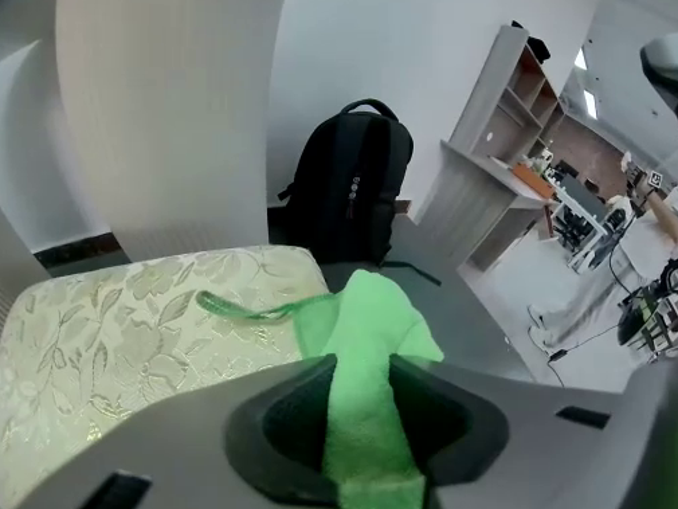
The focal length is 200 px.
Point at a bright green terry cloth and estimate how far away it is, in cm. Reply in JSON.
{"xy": [364, 324], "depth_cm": 11.8}
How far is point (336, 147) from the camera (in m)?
0.425
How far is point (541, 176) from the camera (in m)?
0.943
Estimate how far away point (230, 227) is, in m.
0.268
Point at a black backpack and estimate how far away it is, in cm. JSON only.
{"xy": [352, 165], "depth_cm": 46.8}
